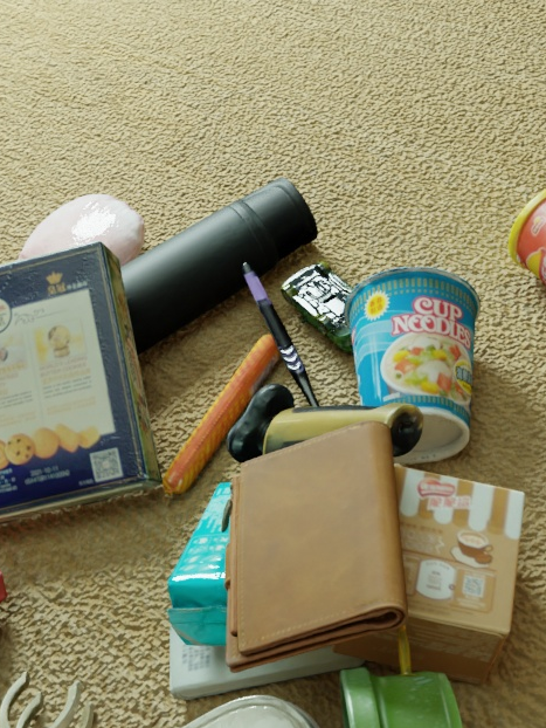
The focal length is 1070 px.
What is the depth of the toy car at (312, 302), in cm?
83.2
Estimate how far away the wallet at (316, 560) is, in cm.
59.3
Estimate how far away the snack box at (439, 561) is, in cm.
63.2
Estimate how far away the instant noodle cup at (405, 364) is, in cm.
74.0
